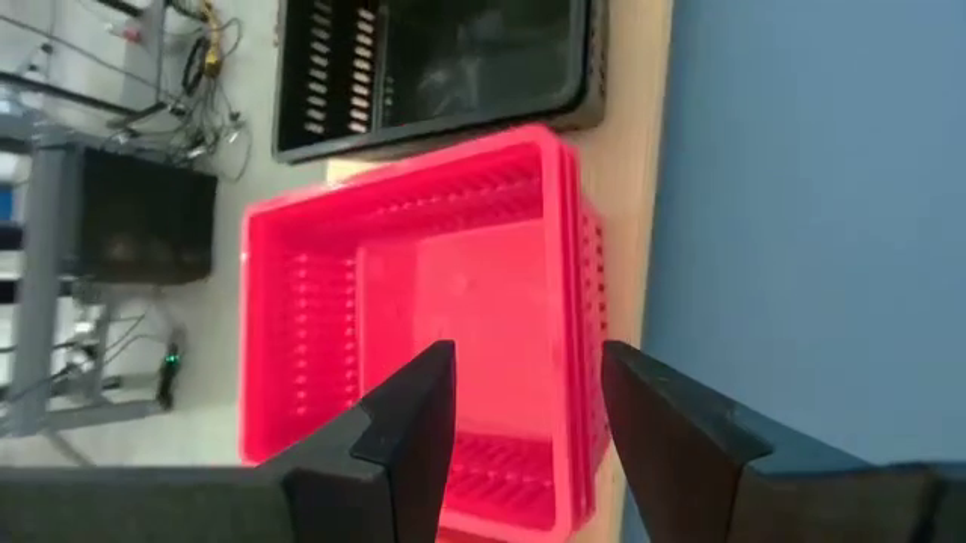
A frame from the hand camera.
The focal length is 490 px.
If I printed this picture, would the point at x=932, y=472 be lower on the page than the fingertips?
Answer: Yes
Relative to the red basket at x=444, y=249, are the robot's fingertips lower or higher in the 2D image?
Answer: Lower
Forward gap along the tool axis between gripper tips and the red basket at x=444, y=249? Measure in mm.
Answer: 129 mm
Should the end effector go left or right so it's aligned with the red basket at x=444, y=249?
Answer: Left
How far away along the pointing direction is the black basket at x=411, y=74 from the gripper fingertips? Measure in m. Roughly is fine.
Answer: 0.19 m
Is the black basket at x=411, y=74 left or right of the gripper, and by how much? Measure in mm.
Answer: Left: 53 mm
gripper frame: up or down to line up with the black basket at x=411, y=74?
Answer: Up
